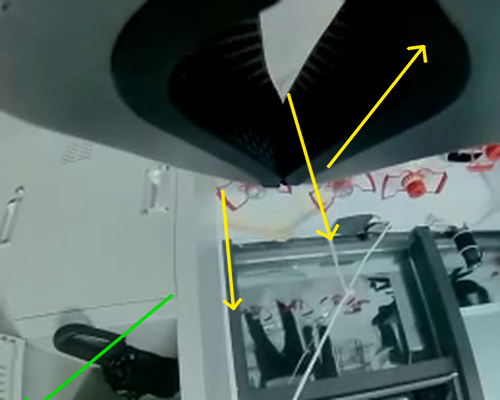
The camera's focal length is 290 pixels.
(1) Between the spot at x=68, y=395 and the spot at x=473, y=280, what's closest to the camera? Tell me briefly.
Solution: The spot at x=68, y=395, it seems.
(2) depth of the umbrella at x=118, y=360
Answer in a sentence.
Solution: The camera is 0.399 metres from the umbrella at x=118, y=360.
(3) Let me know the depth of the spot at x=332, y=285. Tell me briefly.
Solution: Depth: 1.354 metres.
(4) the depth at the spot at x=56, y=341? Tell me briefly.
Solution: About 0.309 metres from the camera.
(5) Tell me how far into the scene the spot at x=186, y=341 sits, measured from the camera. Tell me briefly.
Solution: About 0.330 metres from the camera.
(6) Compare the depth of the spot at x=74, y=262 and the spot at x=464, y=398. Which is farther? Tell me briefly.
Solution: The spot at x=464, y=398, by depth.
